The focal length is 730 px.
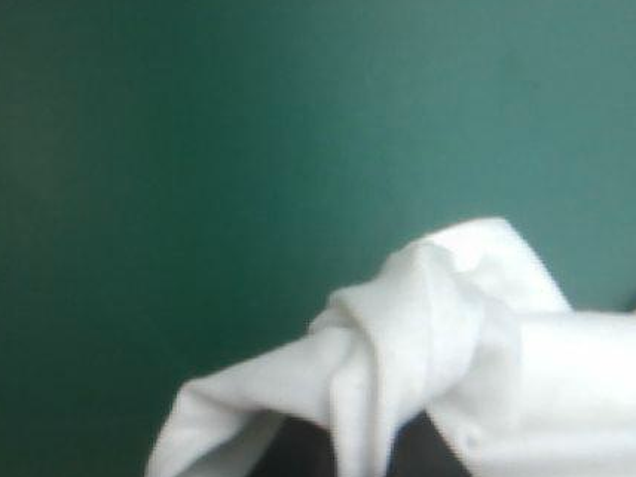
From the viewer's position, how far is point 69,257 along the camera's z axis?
184mm

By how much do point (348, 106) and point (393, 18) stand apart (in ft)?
0.088

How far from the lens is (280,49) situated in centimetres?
19.1

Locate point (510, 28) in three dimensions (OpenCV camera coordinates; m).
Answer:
(0.049, -0.054, 0.185)

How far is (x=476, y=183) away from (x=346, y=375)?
0.284 feet

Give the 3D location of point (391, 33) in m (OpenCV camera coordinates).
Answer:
(0.019, -0.053, 0.189)

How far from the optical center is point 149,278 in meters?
0.180

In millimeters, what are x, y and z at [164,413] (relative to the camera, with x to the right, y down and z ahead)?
(-35, 40, 171)

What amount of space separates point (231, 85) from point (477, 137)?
6.4cm

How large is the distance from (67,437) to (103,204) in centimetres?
5.6

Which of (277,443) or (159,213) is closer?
(277,443)

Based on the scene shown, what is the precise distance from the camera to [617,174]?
0.172m

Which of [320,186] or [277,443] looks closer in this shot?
[277,443]

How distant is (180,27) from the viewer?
0.646 ft

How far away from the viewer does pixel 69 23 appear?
0.659ft

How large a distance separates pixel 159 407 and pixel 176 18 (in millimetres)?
101

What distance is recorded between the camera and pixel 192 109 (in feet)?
0.622

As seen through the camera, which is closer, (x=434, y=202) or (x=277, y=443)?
(x=277, y=443)

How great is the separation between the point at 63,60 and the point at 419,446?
0.152 m

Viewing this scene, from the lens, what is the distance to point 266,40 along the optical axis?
0.630 ft

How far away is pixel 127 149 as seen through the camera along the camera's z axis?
0.621ft
